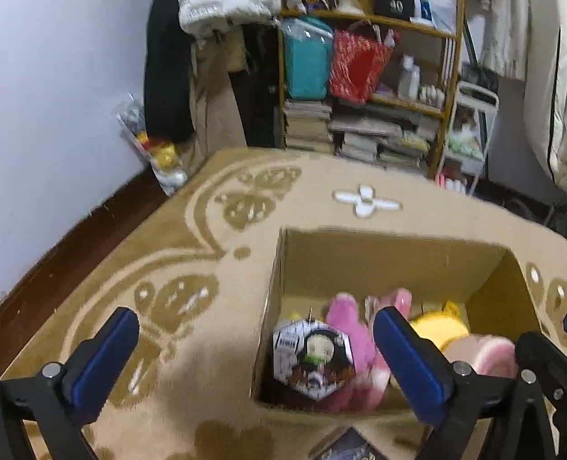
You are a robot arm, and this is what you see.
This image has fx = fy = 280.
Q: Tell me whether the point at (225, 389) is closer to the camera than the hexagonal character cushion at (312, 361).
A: No.
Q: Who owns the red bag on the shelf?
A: I can't tell from the photo.
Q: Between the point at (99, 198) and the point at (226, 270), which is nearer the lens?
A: The point at (226, 270).
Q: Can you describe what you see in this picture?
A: Between my blue and black gripper fingers, I see an open cardboard box holding colourful toy-like items on a patterned bed, with a cluttered shelf behind it.
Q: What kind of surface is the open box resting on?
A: It's resting on a beige and brown patterned cover, which looks like bedding.
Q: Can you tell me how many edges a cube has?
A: Twelve edges.
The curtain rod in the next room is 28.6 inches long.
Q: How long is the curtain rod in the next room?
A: The curtain rod in the next room is 28.6 inches long.
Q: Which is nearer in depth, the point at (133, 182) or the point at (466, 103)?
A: The point at (466, 103).
